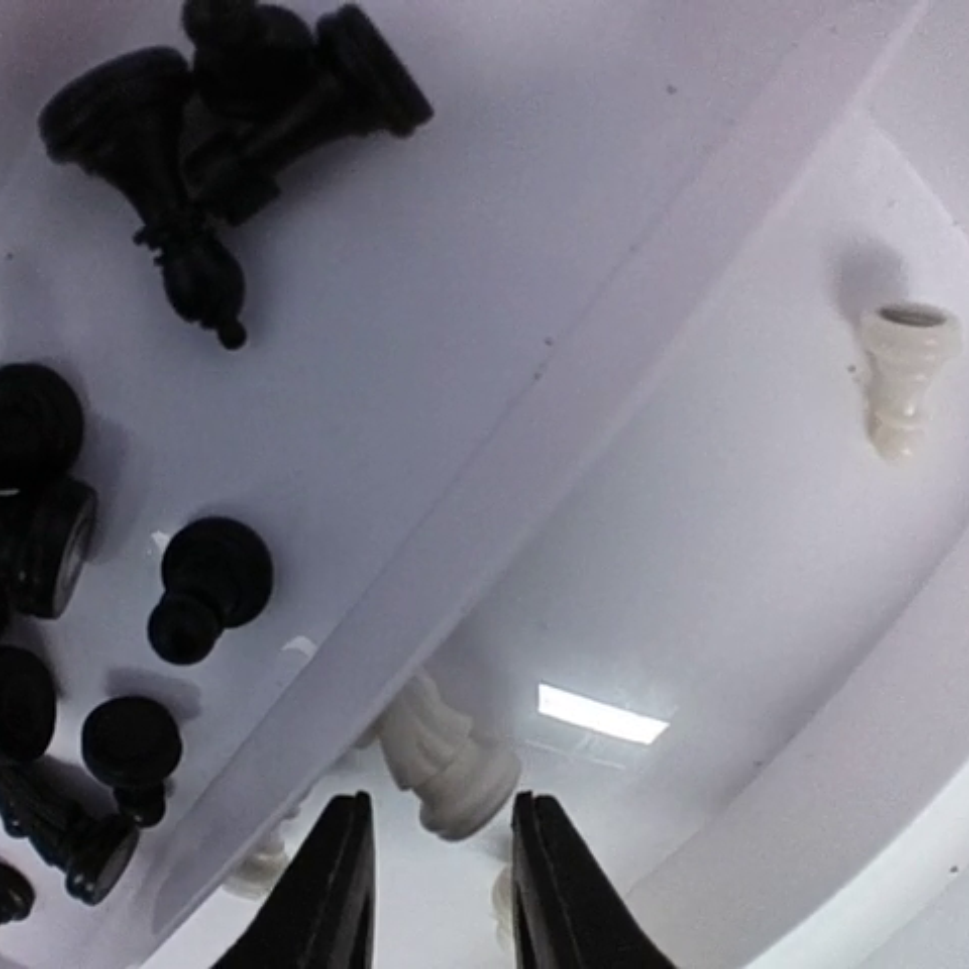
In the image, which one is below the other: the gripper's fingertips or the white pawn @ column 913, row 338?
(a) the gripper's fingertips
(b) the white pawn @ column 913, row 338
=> a
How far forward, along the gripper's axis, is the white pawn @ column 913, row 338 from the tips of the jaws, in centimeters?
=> 1.7 cm
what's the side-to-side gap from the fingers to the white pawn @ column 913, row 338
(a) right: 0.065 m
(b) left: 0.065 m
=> a
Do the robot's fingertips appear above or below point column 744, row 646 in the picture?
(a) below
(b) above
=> a
